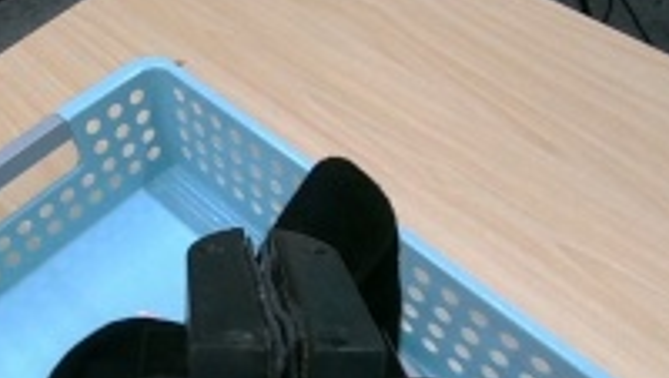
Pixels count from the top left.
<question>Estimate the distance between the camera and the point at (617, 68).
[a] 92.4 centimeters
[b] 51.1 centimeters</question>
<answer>b</answer>
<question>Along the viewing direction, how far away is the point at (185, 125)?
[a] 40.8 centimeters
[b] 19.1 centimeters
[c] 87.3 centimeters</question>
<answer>a</answer>
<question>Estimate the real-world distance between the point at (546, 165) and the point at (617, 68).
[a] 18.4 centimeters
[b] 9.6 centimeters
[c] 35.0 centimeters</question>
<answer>b</answer>
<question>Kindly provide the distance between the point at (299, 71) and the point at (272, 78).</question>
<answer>1.9 centimeters</answer>
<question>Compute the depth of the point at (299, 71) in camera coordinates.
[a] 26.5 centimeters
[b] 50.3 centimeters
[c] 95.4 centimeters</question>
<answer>b</answer>
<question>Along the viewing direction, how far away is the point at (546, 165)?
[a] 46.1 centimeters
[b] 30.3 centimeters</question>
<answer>a</answer>
